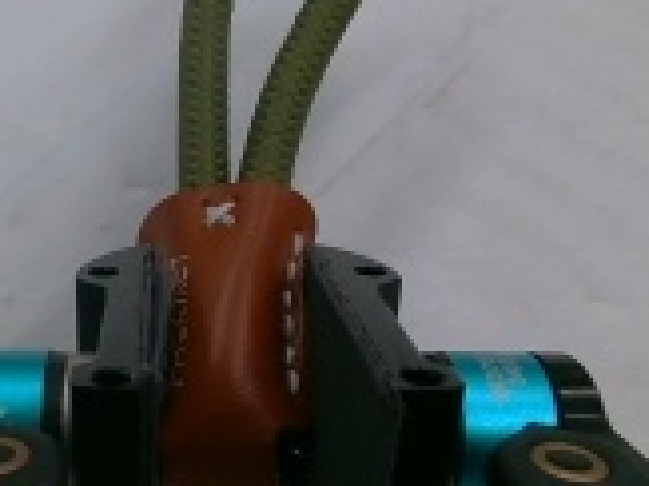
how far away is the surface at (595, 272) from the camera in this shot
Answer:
The camera is 15.0 centimeters from the surface at (595, 272).
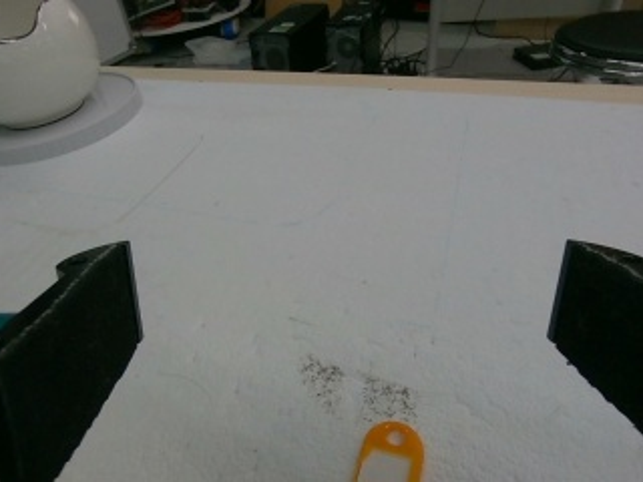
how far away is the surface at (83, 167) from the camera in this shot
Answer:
The camera is 33.5 centimeters from the surface at (83, 167).
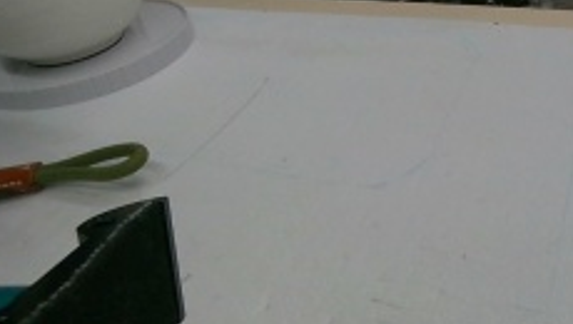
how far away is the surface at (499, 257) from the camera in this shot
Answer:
The camera is 21.1 centimeters from the surface at (499, 257).
